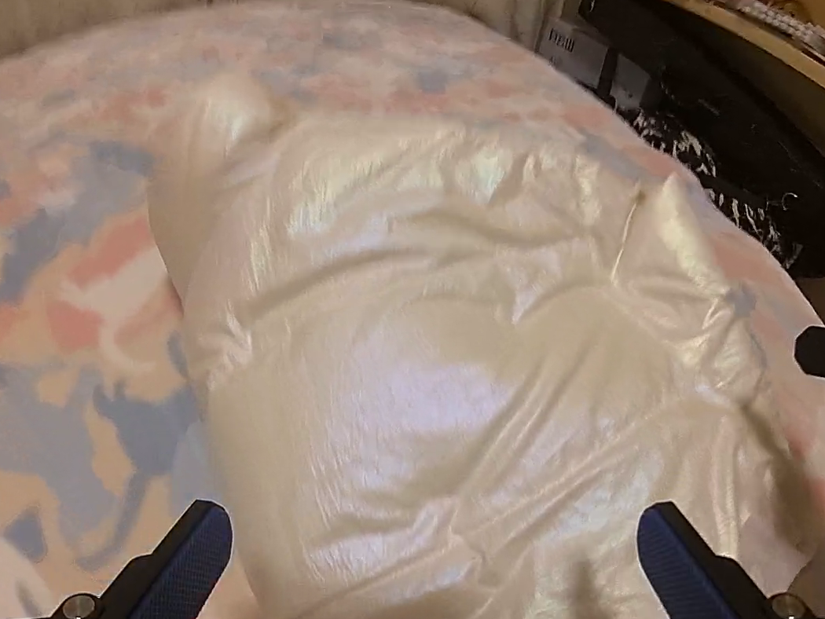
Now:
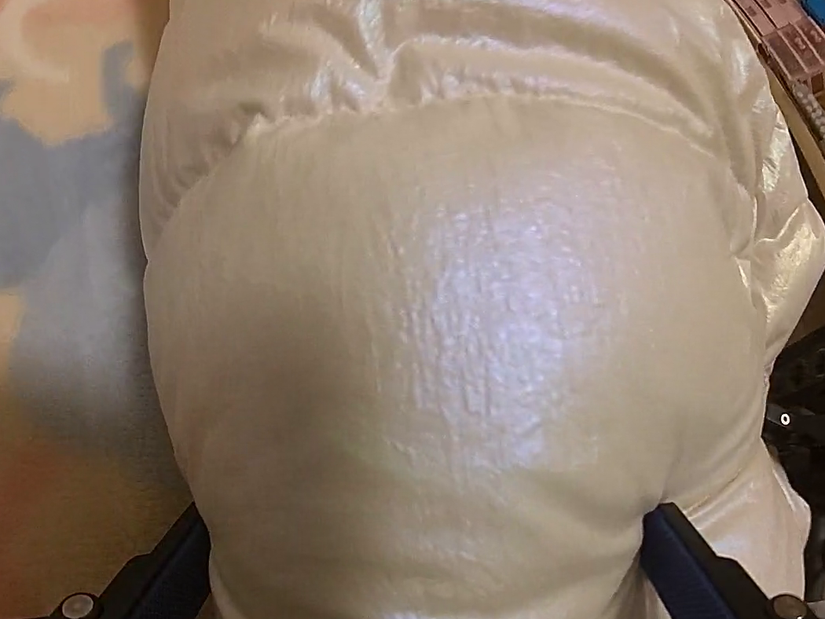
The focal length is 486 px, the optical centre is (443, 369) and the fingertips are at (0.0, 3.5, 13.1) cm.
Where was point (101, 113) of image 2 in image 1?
[178, 377]
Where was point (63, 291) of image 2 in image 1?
[185, 465]
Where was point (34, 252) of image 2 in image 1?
[167, 455]
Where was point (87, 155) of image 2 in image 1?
[179, 400]
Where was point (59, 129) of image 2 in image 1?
[160, 393]
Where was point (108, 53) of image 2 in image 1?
[169, 343]
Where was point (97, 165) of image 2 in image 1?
[186, 403]
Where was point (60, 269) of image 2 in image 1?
[181, 457]
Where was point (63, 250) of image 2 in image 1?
[180, 448]
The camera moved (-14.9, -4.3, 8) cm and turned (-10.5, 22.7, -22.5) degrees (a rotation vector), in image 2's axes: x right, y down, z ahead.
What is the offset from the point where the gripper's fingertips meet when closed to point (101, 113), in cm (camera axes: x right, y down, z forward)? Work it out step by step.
Match in image 1: (178, 377)
Lens distortion: too large to triangulate
Estimated depth ≈ 13.6 cm
Right of the camera ≈ -13.5 cm
Down from the camera ≈ -10.1 cm
From the fingertips = (right, down, depth) − fingertips = (-13.5, -10.1, 13.6) − (0.0, 3.5, 13.1) = (-13.5, -13.6, 0.5) cm
Between the fingers? no
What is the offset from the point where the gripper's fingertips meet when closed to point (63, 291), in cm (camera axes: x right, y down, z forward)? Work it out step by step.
Match in image 1: (185, 465)
Lens distortion: large, but it mostly cancels out here
Without the rotation = (185, 465) rotated by (10.5, -22.7, 22.5) degrees = (-153, 200)
Parallax in x = -153 − 63 = -216 px
Pixels from centre = -153 − 443 = -596 px
Depth = (focal length × move right − pixels from centre × move ahead) ÷ parallax = (486 × (-14.9) − (-596) × 8) ÷ (-216) = (-7241.4 − (-4768)) ÷ (-216) = -2473.4 ÷ (-216) = 11.5 cm
Right of the camera ≈ -11.8 cm
Down from the camera ≈ -2.4 cm
From the fingertips = (right, down, depth) − fingertips = (-11.8, -2.4, 11.5) − (0.0, 3.5, 13.1) = (-11.8, -5.9, -1.6) cm
Between the fingers? no
